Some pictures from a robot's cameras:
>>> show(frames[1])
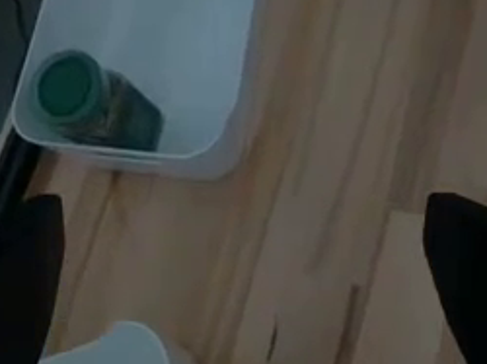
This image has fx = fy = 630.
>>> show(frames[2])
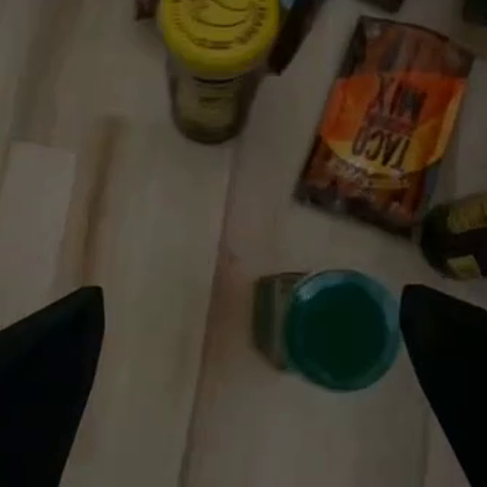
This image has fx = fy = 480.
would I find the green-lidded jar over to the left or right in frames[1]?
left
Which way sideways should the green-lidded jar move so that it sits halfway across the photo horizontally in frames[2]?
left
